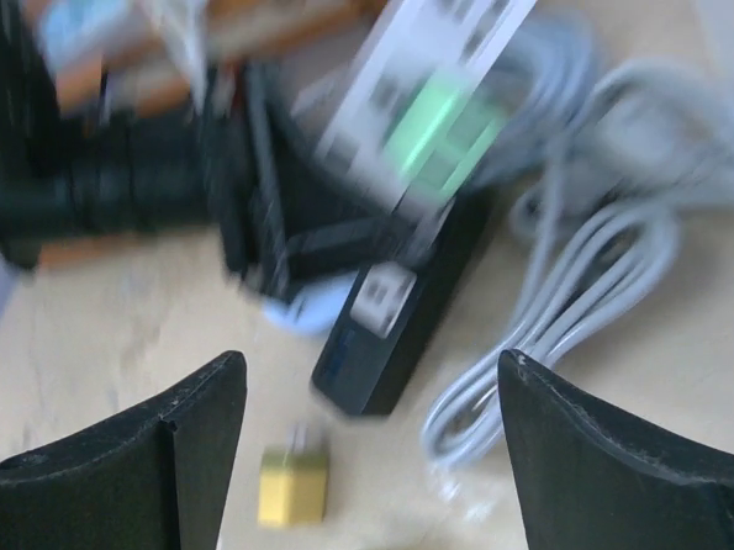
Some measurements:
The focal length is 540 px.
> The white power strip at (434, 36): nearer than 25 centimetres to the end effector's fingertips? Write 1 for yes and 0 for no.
1
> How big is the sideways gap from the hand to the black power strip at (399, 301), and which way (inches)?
Right by 0.6 inches
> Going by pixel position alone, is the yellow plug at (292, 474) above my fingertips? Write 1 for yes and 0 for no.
0
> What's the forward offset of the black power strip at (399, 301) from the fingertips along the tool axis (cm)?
11.7 centimetres
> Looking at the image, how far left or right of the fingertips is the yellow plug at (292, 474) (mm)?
Left by 50 millimetres
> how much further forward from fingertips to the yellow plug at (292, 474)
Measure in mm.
42 millimetres
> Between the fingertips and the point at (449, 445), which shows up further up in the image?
The fingertips
